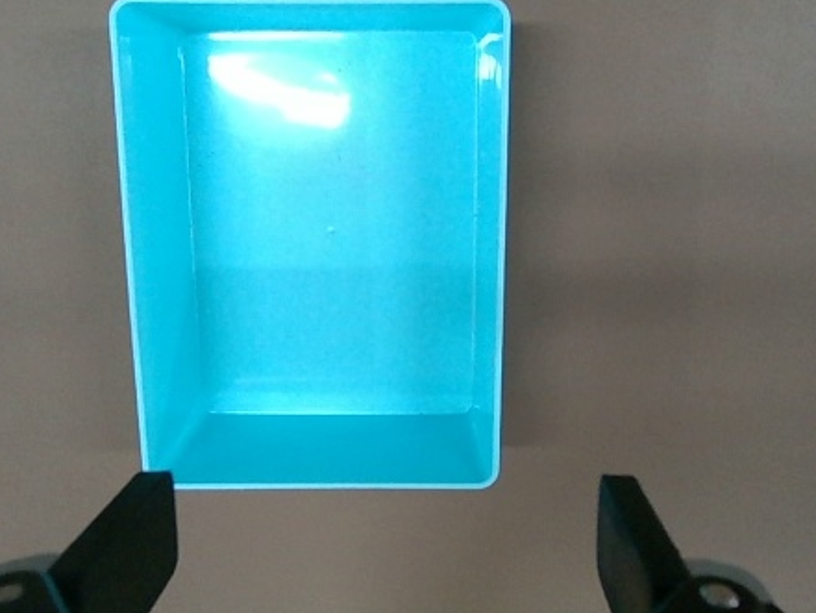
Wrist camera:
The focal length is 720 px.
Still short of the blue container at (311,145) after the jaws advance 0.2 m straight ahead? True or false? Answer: True
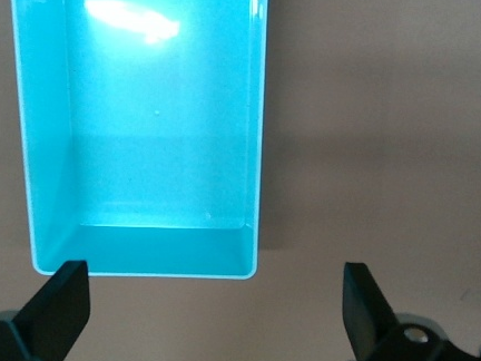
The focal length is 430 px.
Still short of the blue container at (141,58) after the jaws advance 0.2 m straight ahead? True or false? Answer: True
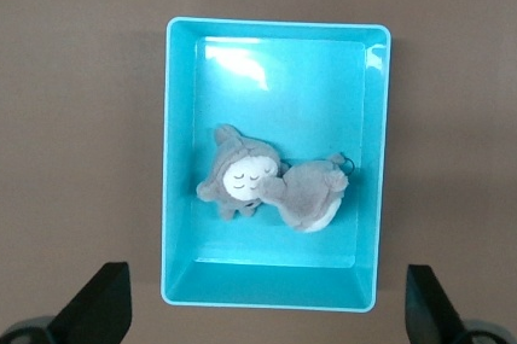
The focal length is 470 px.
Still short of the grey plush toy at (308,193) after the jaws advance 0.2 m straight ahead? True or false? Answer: True
